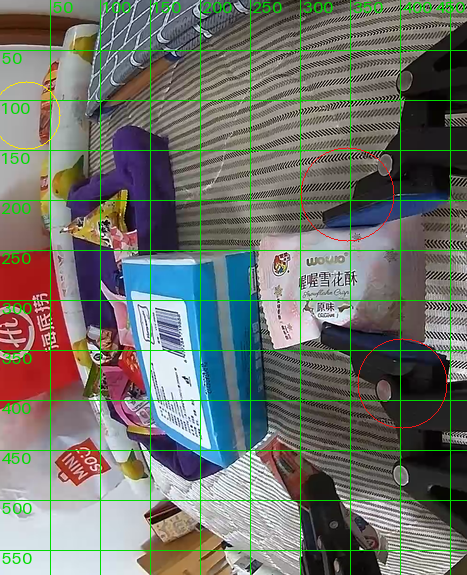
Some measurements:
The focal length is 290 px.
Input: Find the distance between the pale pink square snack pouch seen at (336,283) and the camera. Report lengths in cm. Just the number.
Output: 10.4
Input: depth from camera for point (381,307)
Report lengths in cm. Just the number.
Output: 9.6
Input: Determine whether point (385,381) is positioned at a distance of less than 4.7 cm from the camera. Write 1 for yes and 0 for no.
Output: 0
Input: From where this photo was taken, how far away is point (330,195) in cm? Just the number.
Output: 14.9
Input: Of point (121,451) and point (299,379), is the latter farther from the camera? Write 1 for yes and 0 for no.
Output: 0
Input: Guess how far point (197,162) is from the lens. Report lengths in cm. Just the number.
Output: 21.7
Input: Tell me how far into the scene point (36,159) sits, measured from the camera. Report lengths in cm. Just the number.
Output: 42.4
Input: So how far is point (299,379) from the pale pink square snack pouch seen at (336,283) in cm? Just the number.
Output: 10.8
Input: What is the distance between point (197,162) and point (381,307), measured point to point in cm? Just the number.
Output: 18.2
